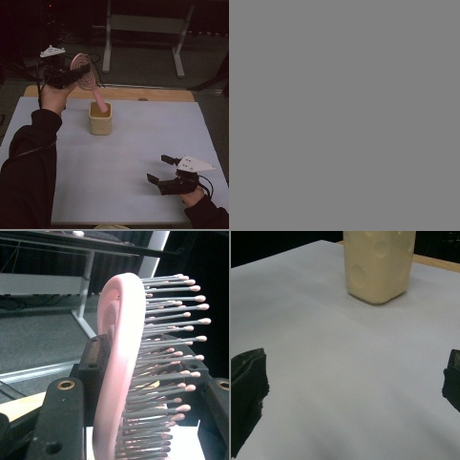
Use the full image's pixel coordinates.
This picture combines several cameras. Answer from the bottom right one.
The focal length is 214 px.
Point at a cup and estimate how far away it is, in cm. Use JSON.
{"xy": [380, 264], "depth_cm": 28.0}
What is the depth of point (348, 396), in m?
0.204
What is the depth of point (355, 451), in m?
0.165
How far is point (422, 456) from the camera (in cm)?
15.7
